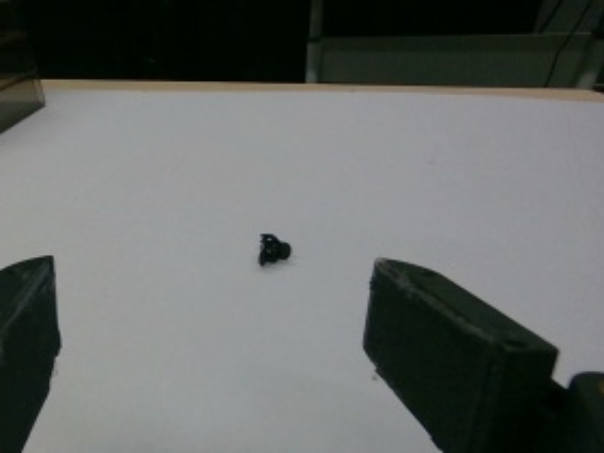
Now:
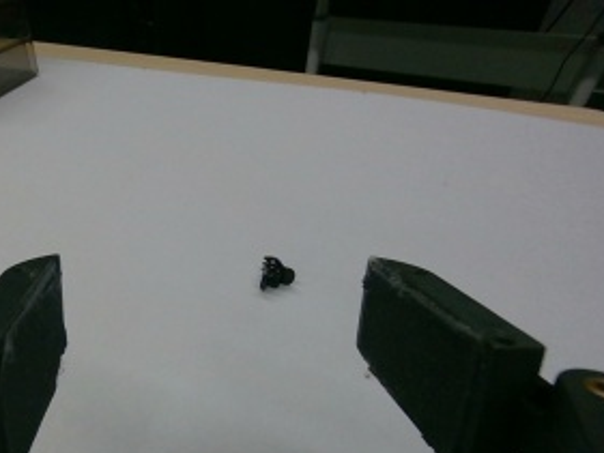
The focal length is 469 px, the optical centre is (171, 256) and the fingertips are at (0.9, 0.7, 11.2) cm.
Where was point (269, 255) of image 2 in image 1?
[265, 232]
